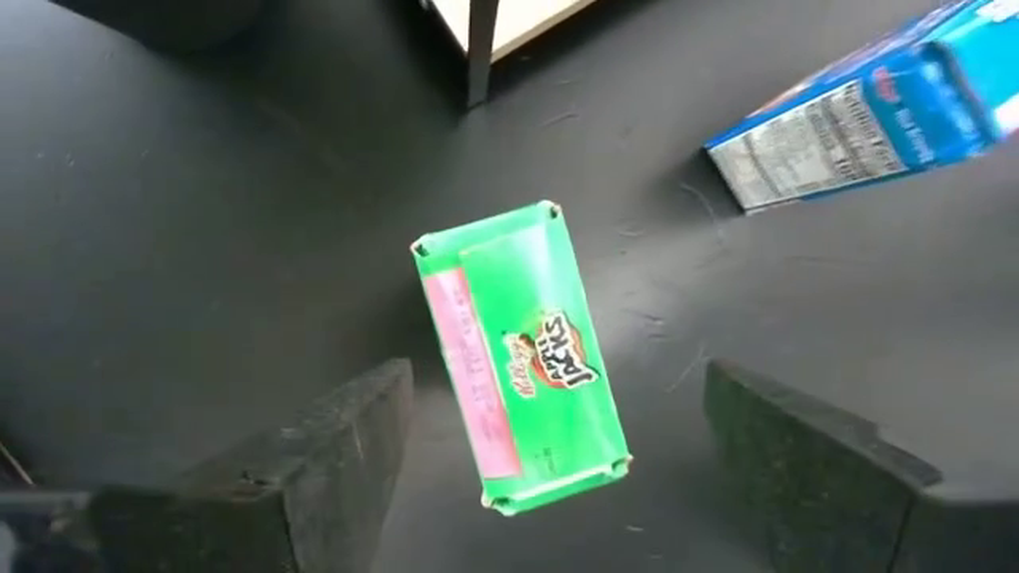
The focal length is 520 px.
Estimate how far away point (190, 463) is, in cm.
24.1
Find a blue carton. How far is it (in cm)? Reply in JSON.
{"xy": [908, 109], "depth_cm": 15.7}
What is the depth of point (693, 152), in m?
0.267
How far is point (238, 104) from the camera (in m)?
0.239
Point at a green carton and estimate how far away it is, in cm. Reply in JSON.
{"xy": [497, 265], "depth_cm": 13.3}
